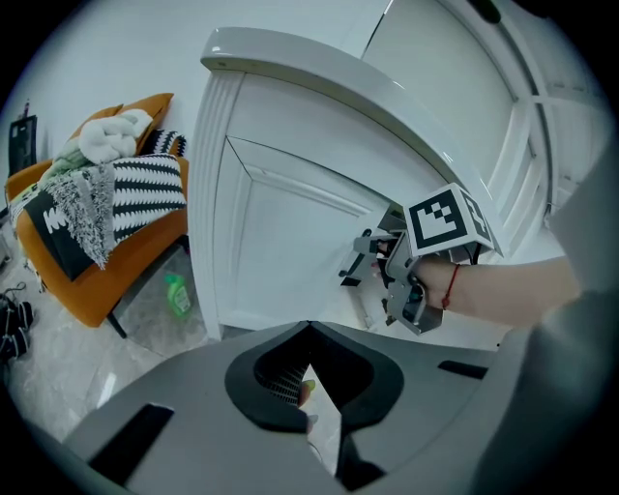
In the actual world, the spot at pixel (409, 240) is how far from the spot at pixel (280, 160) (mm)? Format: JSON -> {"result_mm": 190}
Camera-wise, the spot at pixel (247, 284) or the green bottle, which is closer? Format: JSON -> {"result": "spot at pixel (247, 284)"}
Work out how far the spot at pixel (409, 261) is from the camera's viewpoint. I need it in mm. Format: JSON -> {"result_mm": 135}
